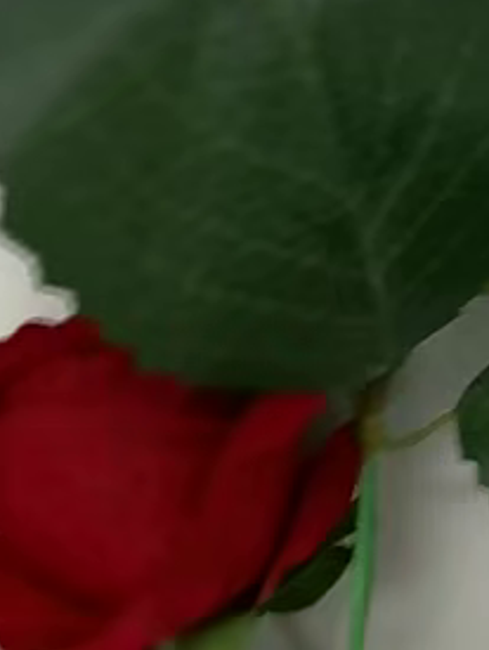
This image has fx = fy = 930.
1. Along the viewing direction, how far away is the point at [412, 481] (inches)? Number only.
7.9
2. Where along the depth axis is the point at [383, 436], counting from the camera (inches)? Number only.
7.5
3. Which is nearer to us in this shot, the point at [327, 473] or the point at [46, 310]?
point at [327, 473]
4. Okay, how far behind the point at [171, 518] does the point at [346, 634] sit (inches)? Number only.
1.9
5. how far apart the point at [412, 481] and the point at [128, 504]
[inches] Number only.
2.9
